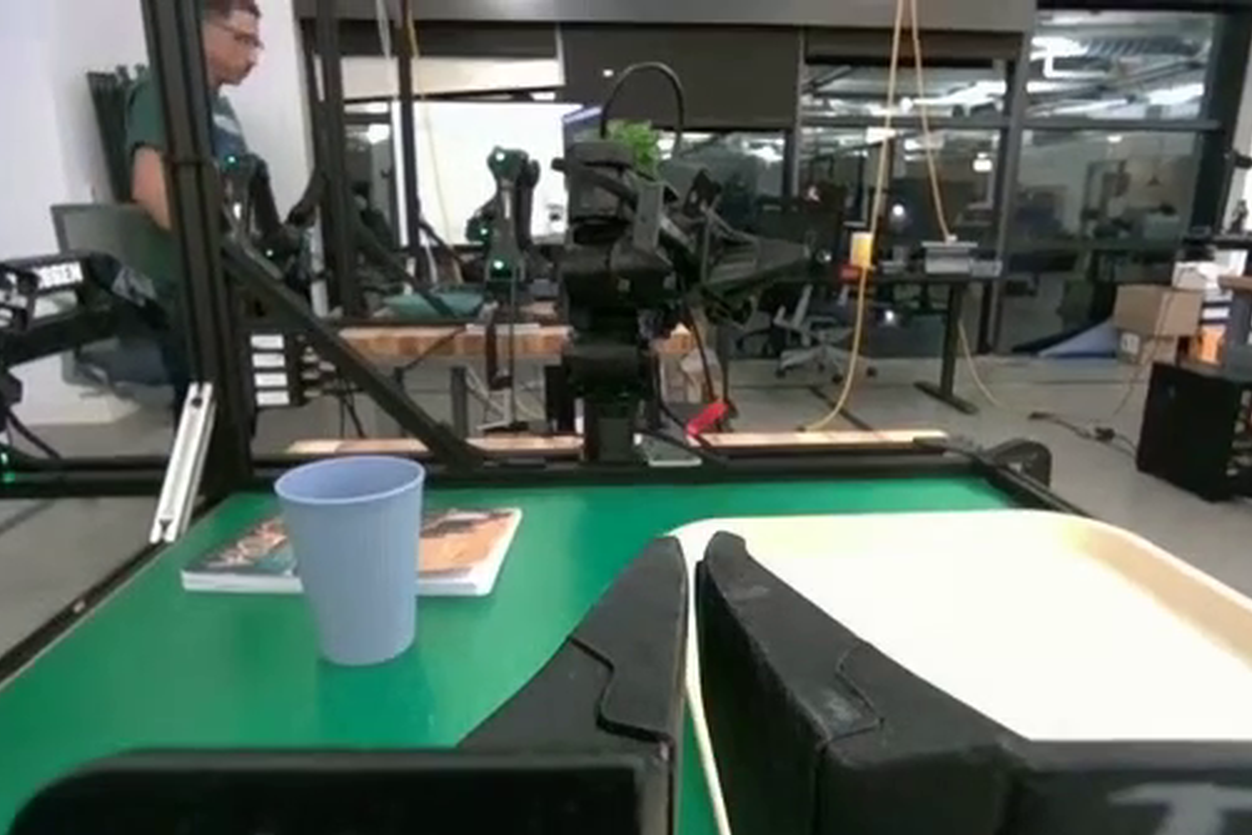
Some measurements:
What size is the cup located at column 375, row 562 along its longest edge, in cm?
12.3 cm
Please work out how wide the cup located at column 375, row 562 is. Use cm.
6.6 cm
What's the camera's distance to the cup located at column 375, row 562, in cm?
45.7 cm
